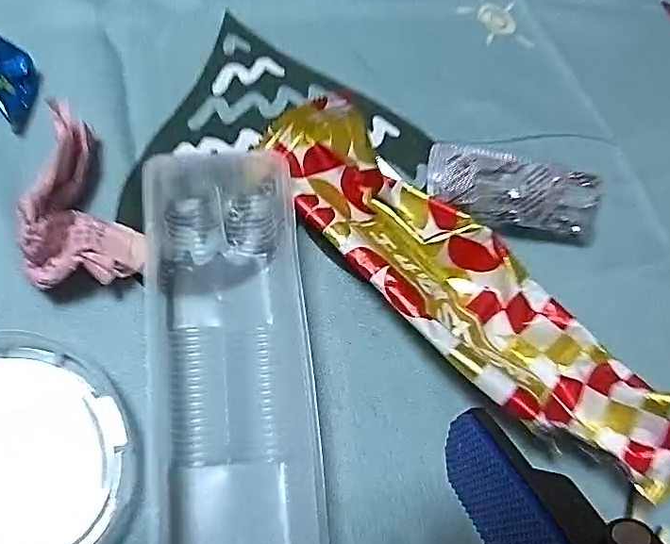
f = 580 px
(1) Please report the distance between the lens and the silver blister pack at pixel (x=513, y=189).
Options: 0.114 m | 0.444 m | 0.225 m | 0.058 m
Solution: 0.225 m
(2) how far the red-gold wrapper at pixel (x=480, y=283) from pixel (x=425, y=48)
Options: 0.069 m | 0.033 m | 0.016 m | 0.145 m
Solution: 0.145 m
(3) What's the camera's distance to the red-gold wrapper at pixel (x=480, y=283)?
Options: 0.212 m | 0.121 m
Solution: 0.212 m
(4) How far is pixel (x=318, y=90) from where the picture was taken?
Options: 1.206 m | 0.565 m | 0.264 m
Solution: 0.264 m
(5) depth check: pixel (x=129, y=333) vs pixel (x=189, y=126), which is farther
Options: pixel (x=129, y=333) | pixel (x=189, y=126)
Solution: pixel (x=189, y=126)
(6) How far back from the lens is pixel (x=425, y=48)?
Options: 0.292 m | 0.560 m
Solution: 0.292 m
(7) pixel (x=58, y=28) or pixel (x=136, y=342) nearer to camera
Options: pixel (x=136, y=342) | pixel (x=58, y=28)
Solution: pixel (x=136, y=342)
